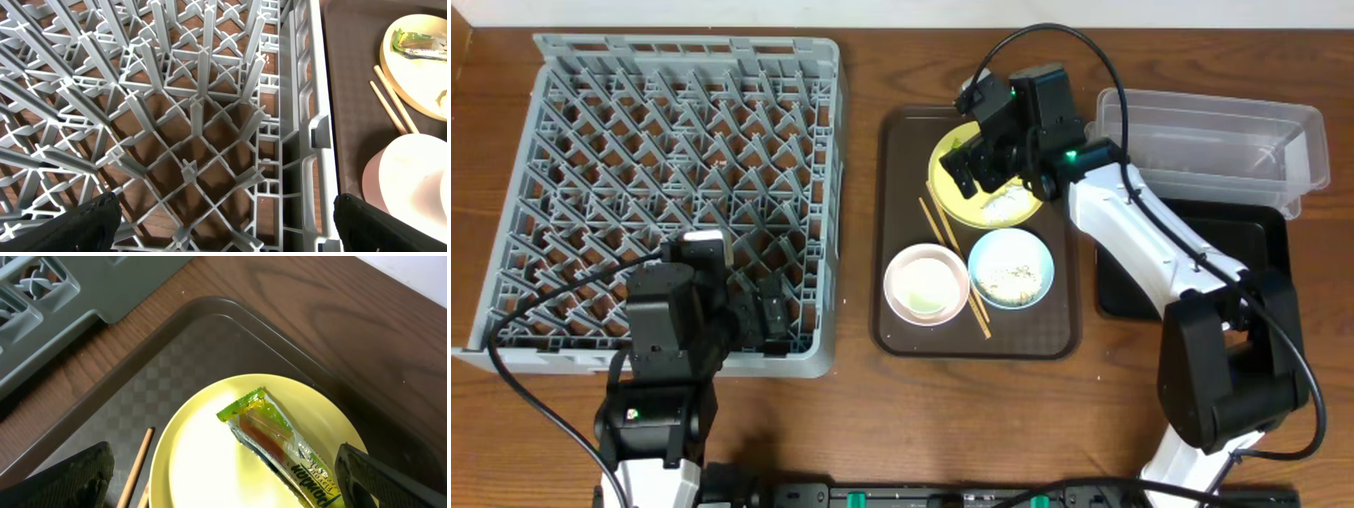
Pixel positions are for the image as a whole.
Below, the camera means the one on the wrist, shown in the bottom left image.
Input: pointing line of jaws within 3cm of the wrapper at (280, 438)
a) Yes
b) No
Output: b) No
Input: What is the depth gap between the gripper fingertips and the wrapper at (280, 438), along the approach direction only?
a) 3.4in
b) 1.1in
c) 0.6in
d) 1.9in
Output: a) 3.4in
